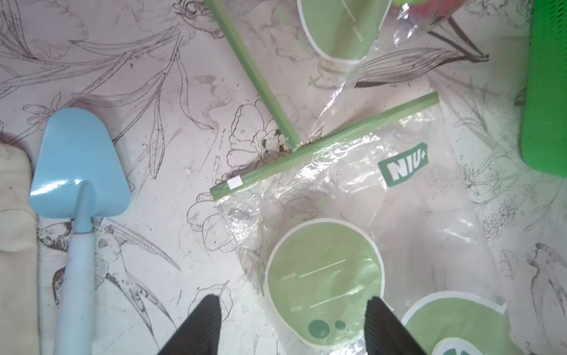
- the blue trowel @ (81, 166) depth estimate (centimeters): 22.5
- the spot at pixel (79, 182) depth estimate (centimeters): 22.6
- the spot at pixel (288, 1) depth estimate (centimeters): 23.0
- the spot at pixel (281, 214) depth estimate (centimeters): 28.5
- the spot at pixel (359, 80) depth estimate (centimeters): 30.2
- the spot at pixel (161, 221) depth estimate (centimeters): 25.8
